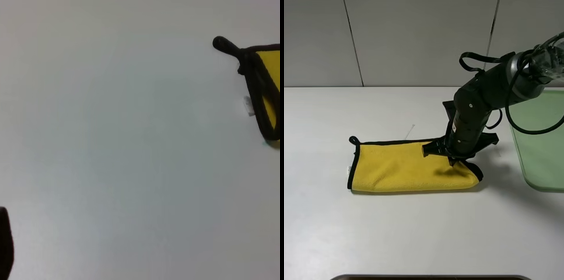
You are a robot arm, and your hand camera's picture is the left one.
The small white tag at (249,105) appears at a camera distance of 38.0 centimetres.
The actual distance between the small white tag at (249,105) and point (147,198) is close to 15.3 centimetres.
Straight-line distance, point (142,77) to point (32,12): 16.1 centimetres.
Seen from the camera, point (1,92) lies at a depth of 37.3 centimetres.
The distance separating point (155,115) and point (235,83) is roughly 9.9 centimetres.
